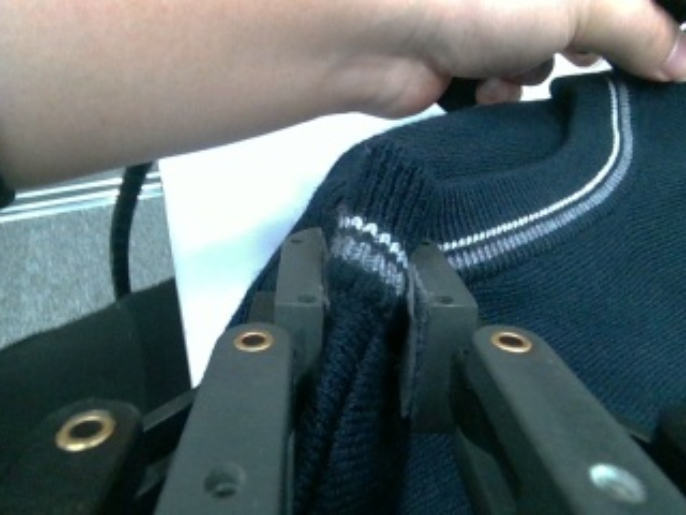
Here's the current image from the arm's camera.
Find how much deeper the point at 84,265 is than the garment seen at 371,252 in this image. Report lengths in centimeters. 83.2
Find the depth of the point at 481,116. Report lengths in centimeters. 17.6
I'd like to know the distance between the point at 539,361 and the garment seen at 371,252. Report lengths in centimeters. 3.8
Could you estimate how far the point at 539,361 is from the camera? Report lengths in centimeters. 7.0
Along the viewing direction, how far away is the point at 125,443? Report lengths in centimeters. 5.5
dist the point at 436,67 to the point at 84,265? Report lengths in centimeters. 95.5
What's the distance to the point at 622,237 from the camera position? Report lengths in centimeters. 16.6
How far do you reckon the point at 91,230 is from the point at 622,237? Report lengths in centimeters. 103.7
